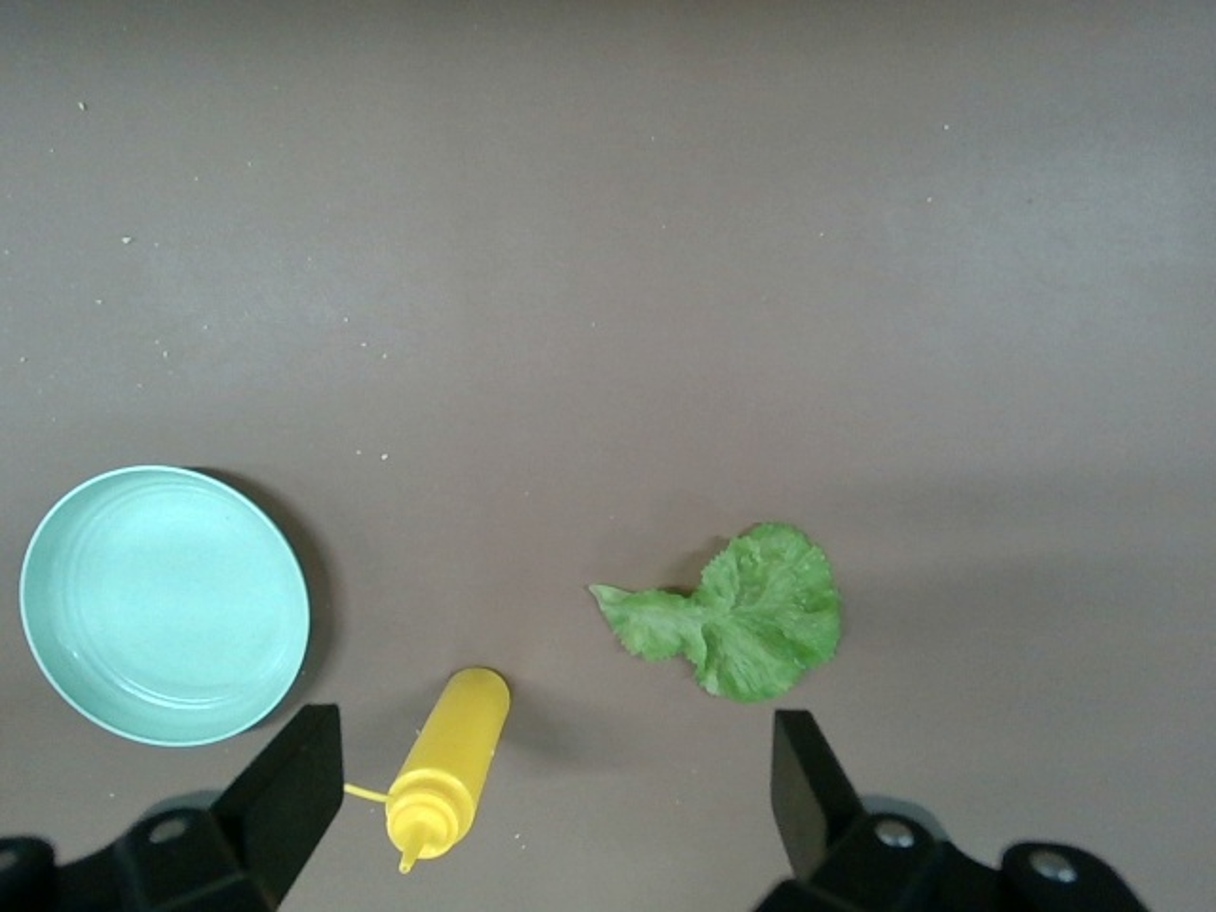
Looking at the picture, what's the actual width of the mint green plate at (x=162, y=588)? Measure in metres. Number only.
0.199
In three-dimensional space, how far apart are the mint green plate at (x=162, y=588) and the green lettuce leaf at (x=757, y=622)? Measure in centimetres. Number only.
41.9
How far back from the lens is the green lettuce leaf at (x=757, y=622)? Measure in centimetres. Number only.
50.5
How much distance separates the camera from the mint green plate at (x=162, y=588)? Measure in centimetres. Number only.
51.7
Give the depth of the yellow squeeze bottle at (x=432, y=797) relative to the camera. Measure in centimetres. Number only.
38.0
